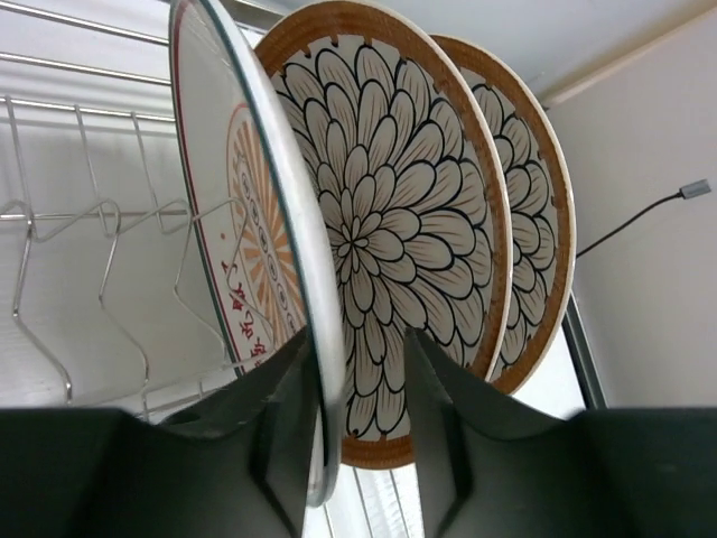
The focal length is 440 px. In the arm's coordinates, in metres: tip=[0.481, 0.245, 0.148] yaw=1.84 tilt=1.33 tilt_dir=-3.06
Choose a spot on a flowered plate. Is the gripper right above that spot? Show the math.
Flowered plate: at (527, 142)
Going straight down, the gripper lands at: (196, 394)
Gap right in the picture ≈ 0.051 m
Gap up in the picture ≈ 0.079 m
Picture right, in the arm's axes = (cos(yaw), sin(yaw)) = (cos(1.84), sin(1.84)) = (-0.266, 0.964)
Picture up, in the arm's axes = (-sin(yaw), cos(yaw)) = (-0.964, -0.266)
Move = gap right × picture right + gap up × picture up = 0.051 × (-0.266, 0.964) + 0.079 × (-0.964, -0.266) = (-0.090, 0.028) m
Goal = tip + move = (0.481, 0.245) + (-0.090, 0.028) = (0.391, 0.273) m
Distance to move = √((-0.090)² + 0.028²) = 0.094 m
Lined up (within 0.02 m)? 0.094 ≥ 0.02, so no
